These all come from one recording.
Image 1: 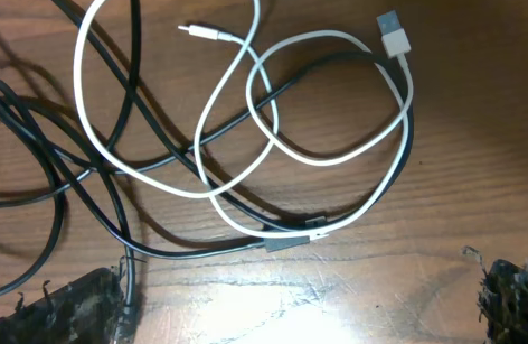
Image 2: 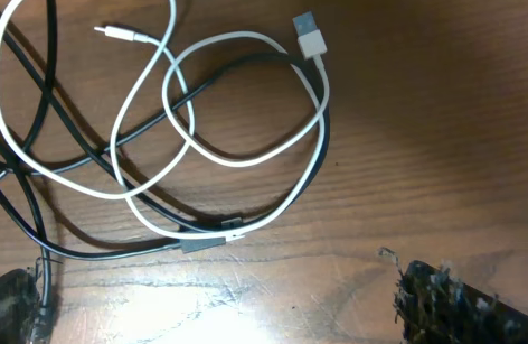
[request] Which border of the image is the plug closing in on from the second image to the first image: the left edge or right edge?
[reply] Right edge.
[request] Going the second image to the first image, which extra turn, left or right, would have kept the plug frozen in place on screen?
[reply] Right.
